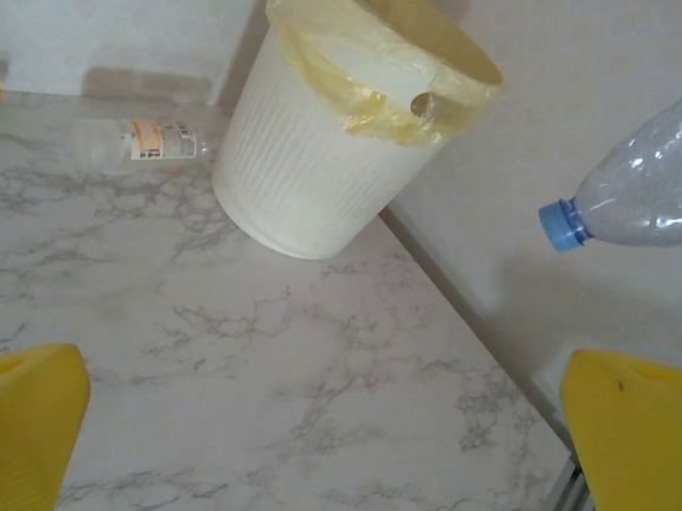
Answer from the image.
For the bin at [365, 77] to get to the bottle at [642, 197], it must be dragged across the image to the right.
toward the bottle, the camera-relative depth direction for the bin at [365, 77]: closer
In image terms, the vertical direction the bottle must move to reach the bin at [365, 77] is up.
